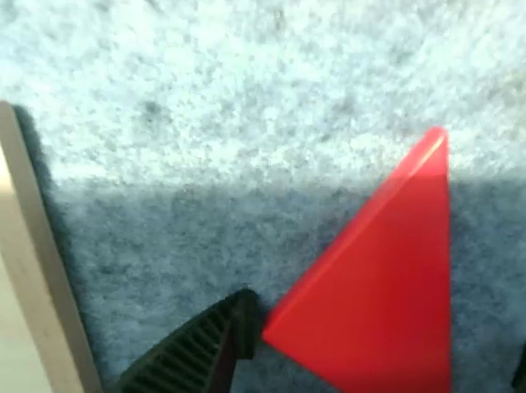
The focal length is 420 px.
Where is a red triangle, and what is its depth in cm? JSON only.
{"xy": [362, 320], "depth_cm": 10.6}
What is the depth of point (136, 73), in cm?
9.8
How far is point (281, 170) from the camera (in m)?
0.10
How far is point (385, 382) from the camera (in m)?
0.11
